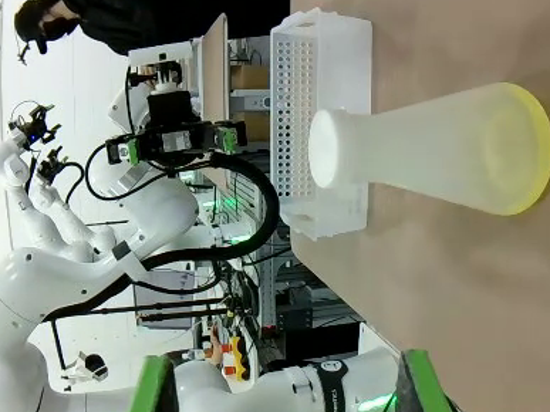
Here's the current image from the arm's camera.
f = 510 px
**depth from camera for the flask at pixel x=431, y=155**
About 317 mm.

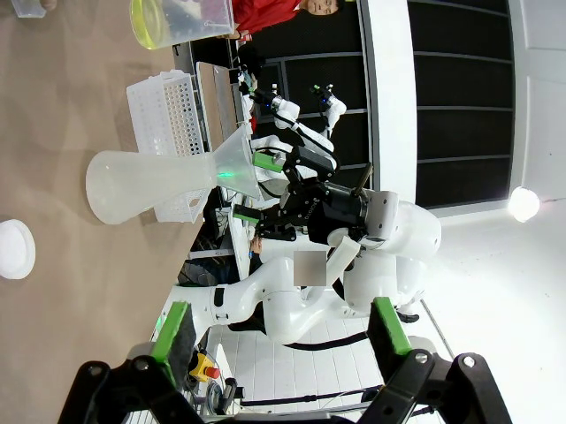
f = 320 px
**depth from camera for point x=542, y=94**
About 3434 mm.

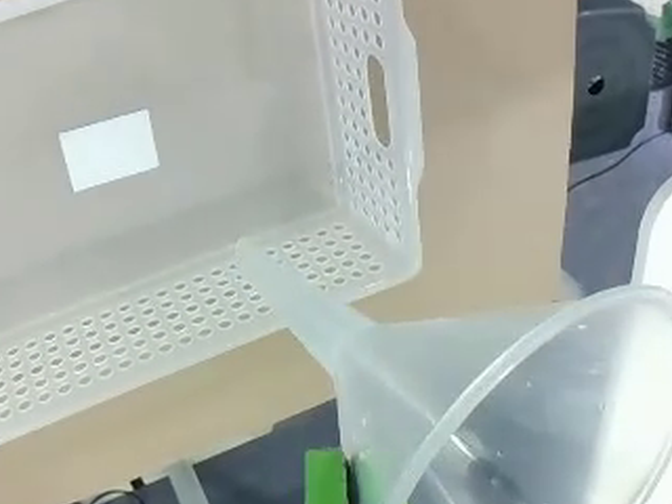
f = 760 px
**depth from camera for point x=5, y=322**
About 419 mm.

